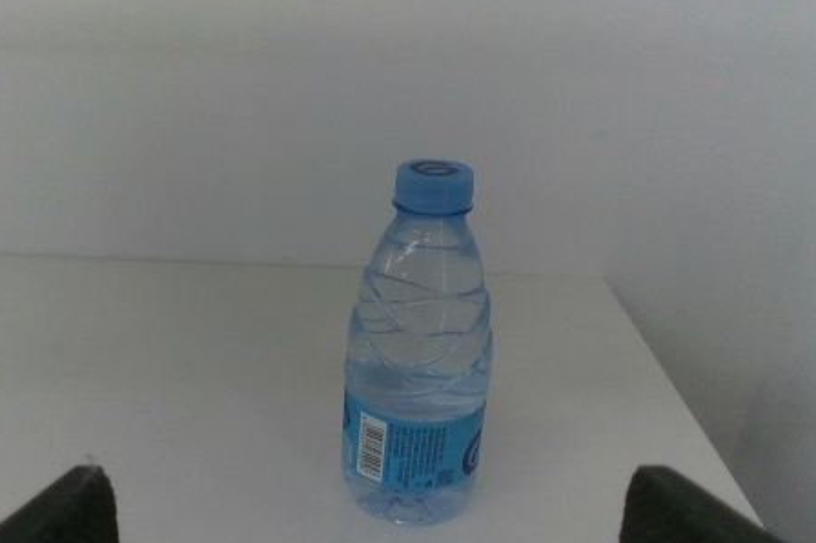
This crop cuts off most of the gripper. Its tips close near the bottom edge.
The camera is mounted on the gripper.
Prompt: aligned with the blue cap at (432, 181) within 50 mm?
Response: yes

